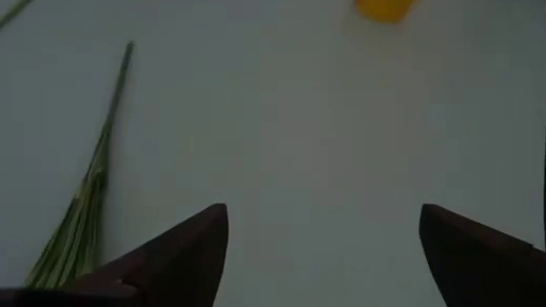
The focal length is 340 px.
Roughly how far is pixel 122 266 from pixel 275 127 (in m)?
0.26

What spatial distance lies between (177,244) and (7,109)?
31.9 centimetres

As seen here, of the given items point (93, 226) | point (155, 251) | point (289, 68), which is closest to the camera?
point (155, 251)

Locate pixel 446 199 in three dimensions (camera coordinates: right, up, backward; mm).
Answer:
(165, -44, -312)

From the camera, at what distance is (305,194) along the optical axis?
305mm

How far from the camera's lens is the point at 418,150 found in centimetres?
32.4

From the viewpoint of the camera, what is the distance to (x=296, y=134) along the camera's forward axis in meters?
0.32

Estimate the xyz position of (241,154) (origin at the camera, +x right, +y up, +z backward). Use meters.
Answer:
(-0.028, -0.001, -0.312)

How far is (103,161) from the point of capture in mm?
298

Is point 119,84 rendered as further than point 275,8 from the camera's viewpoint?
No

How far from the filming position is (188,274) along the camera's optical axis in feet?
0.25

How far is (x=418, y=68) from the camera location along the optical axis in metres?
0.35

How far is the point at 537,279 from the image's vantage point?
0.190 feet

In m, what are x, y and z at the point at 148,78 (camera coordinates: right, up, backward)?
(-0.116, 0.069, -0.327)

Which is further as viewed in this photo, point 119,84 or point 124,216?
point 119,84

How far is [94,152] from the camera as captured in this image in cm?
30.4

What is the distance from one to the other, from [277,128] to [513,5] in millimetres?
321

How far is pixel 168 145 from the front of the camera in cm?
31.0

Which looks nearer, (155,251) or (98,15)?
(155,251)

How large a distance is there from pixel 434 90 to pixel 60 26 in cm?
37.2

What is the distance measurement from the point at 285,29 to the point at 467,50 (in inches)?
7.92

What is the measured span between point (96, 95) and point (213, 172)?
0.13 meters

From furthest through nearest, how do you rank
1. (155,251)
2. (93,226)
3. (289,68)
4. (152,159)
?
1. (289,68)
2. (152,159)
3. (93,226)
4. (155,251)
